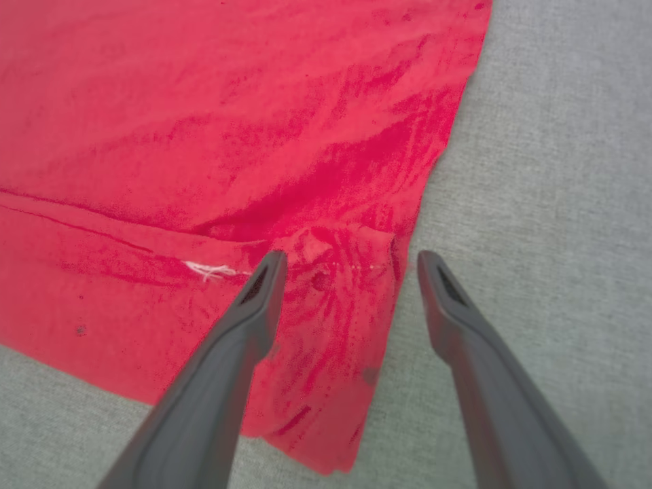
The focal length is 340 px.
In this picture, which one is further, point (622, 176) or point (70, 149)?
point (70, 149)

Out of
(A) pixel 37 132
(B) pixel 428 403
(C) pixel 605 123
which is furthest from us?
(A) pixel 37 132

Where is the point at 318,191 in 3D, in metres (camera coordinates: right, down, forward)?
(-0.003, -0.024, 0.146)

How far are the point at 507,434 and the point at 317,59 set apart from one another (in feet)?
0.552

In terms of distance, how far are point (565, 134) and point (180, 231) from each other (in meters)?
0.180

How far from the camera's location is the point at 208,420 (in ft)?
0.210

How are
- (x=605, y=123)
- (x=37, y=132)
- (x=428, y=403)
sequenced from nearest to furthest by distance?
(x=428, y=403) → (x=605, y=123) → (x=37, y=132)

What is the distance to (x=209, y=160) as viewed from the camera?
0.154 metres

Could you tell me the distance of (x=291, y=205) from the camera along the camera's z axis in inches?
5.75

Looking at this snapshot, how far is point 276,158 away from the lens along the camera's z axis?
0.151 m

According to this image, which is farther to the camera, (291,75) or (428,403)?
(291,75)

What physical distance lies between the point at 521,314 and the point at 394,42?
0.140 metres

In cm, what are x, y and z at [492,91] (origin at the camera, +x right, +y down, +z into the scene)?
(8.2, -7.5, 15.7)

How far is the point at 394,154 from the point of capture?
0.148 meters

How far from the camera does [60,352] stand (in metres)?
0.139

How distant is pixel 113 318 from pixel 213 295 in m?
0.042

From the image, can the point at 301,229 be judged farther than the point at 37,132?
No

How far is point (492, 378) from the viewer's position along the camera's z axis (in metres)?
0.065

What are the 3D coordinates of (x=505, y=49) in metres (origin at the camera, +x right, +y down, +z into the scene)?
(0.093, -0.102, 0.164)

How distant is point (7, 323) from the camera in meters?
0.143

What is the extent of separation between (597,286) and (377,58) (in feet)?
0.467

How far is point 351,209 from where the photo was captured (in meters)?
0.143

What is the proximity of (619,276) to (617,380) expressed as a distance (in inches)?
1.66
